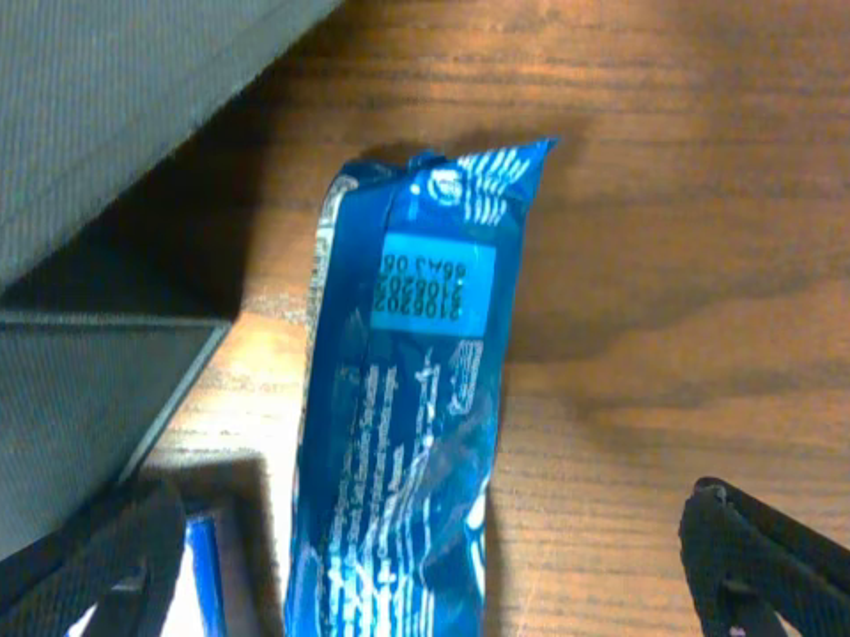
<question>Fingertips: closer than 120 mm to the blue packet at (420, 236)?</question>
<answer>yes</answer>
